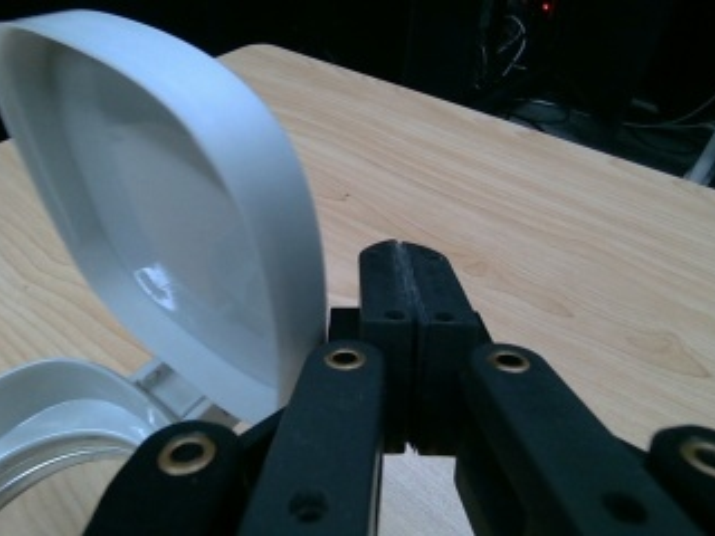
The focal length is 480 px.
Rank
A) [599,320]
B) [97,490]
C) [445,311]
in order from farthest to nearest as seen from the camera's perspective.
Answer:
1. [599,320]
2. [97,490]
3. [445,311]

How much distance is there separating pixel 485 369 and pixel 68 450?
4.55 inches

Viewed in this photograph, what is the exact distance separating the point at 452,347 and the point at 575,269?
0.779ft

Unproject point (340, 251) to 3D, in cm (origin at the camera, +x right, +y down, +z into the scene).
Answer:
(-1.0, -1.0, 29.6)

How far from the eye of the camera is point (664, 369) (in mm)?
235

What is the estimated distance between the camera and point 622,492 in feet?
0.16

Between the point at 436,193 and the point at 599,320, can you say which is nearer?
the point at 599,320

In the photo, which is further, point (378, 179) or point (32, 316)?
point (378, 179)

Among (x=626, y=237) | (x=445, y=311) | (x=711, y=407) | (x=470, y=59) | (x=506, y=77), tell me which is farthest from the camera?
(x=506, y=77)

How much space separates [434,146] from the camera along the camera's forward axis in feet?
1.26

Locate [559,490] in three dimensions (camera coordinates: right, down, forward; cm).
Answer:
(2.0, 2.2, 4.8)

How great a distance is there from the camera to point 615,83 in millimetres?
1329

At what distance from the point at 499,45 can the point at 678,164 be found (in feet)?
2.19

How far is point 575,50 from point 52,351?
5.311ft

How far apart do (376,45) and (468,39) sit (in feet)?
0.95

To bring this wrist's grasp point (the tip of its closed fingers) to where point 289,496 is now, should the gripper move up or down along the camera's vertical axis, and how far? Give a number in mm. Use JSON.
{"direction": "down", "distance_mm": 19}

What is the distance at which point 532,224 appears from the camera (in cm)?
31.4

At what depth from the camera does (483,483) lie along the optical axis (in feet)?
0.23

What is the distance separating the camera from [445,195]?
1.106ft

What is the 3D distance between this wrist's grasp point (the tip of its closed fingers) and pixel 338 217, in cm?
21.4

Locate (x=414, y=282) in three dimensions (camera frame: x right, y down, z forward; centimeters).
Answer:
(1.1, 0.3, 9.1)

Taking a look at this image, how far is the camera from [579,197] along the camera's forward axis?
335 mm

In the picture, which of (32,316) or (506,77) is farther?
(506,77)

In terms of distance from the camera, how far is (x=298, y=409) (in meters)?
0.06

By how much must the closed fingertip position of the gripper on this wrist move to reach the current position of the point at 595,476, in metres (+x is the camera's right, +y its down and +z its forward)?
(0.017, 0.018, -0.060)

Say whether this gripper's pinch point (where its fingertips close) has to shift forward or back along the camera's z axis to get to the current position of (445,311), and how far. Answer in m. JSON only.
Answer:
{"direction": "back", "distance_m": 0.031}
